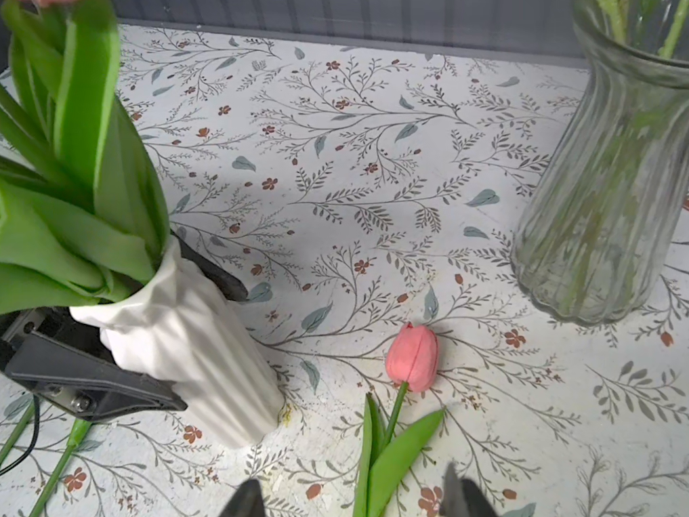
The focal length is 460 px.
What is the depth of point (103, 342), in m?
0.225
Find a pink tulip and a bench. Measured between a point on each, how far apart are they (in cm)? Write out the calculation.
Pink tulip: at (412, 357), depth ≈ 31.8 cm
Bench: at (647, 446), depth ≈ 29.7 cm
Gap across the image ≈ 15.9 cm
Depth gap = 31.8 - 29.7 = 2.1 cm
Total distance = √(gap across the image² + depth gap²) = √(15.9² + 2.1²) = 16.0 cm
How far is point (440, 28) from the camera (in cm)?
57.2
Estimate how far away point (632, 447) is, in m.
0.298
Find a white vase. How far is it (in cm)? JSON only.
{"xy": [211, 368], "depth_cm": 25.7}
